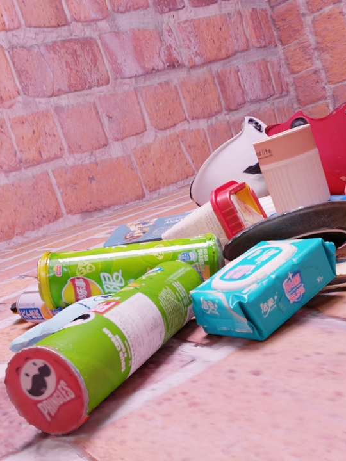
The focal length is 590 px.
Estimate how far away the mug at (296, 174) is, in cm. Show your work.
Edge pixels: (281, 132), (304, 206)
Actual span across the view ≈ 10.8 cm
Span in the image = √((304 − 281)² + (206 − 132)²) = 77 px
Distance = focal length × actual span ÷ span in the image = 590 × 10.8 ÷ 77 = 82.8 cm
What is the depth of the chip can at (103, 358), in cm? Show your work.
Edge pixels: (23, 418), (185, 263)
Actual span across the view ≈ 20.4 cm
Span in the image = √((185 − 23)² + (418 − 263)²) = 224 px
Distance = focal length × actual span ÷ span in the image = 590 × 20.4 ÷ 224 = 53.7 cm
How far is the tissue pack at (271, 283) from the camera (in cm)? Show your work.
Edge pixels: (207, 333), (329, 242)
Actual span across the view ≈ 14.6 cm
Span in the image = √((329 − 207)² + (333 − 242)²) = 152 px
Distance = focal length × actual span ÷ span in the image = 590 × 14.6 ÷ 152 = 56.7 cm
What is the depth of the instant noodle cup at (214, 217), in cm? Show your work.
Edge pixels: (164, 240), (247, 183)
Actual span across the view ≈ 14.2 cm
Span in the image = √((247 − 164)² + (240 − 183)²) = 101 px
Distance = focal length × actual span ÷ span in the image = 590 × 14.2 ÷ 101 = 83.0 cm
